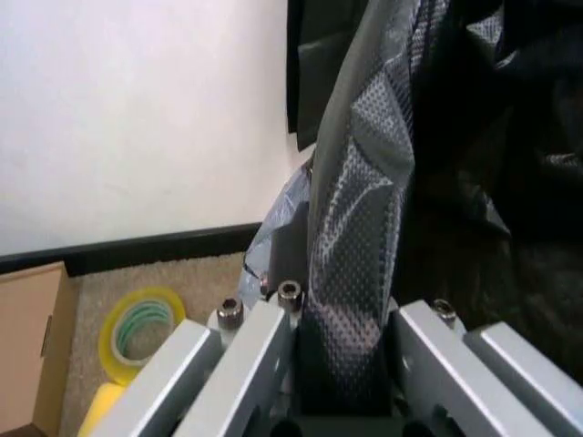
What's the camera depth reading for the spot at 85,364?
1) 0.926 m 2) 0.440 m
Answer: 2) 0.440 m
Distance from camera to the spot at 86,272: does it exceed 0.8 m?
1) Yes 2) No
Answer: 2) No
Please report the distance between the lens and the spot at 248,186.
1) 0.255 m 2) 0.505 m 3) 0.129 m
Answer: 2) 0.505 m
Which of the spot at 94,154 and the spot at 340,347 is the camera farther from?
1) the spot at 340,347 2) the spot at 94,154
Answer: 2) the spot at 94,154
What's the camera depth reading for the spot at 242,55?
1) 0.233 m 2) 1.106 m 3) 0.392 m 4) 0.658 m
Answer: 3) 0.392 m
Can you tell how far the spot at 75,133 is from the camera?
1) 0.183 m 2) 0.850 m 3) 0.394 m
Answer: 3) 0.394 m
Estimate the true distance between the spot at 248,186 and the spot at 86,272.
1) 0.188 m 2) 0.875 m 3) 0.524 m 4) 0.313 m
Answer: 4) 0.313 m
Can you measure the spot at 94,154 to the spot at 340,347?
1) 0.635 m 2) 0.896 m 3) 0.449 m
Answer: 3) 0.449 m
